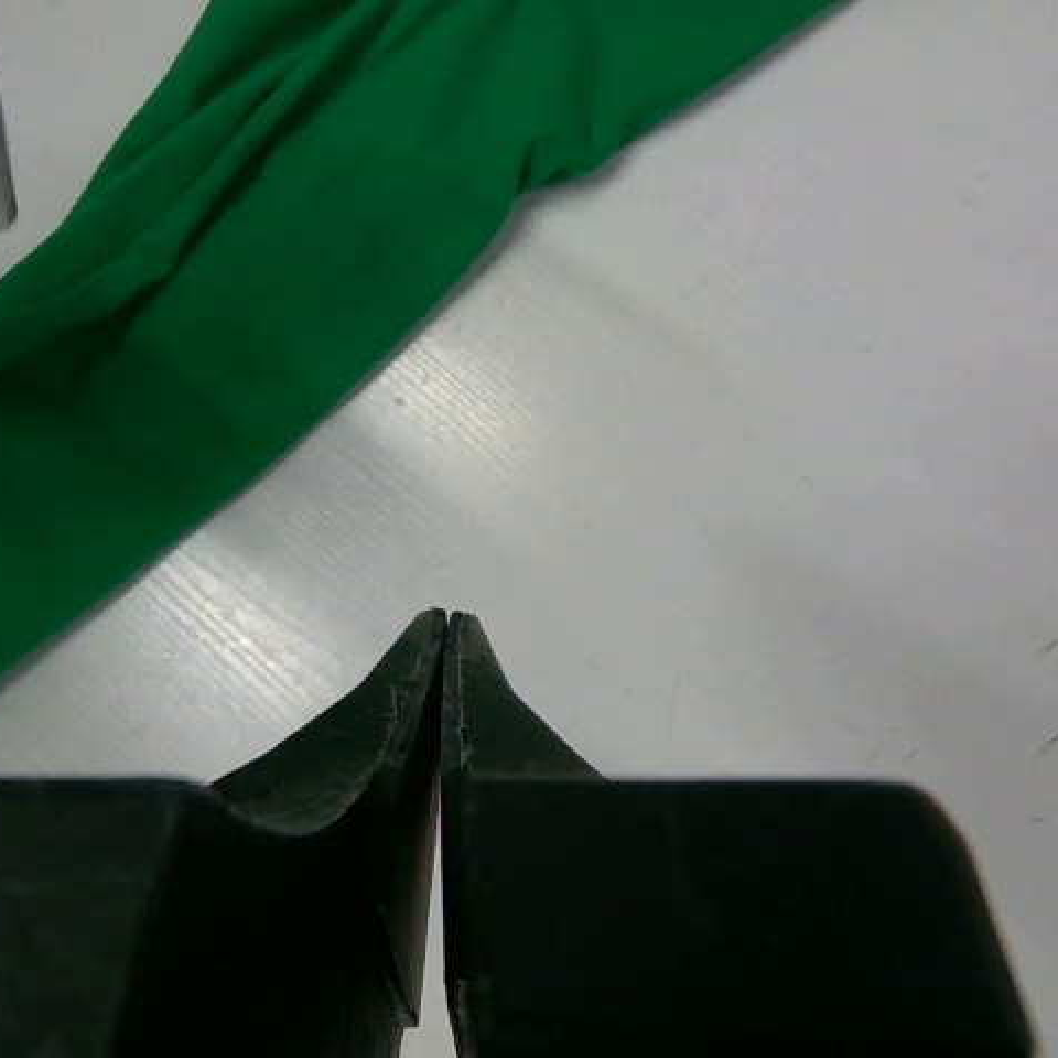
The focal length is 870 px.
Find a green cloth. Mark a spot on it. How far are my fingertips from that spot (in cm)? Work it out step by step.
Where the fingertips would meet: pixel (447, 632), depth ≈ 14.9 cm
Green cloth: pixel (331, 155), depth ≈ 35.4 cm
Forward = object depth − fingertip depth = 35.4 − 14.9 = 20.5 cm
Right of the fingertips ≈ -5.5 cm
Down from the fingertips ≈ -17.0 cm
Straight-line distance = √(forward² + right² + down²) = √(20.5² + (-5.5)² + (-17.0)²) = 27.2 cm
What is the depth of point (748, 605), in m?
0.340
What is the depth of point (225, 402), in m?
0.356
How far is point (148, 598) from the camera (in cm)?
36.4
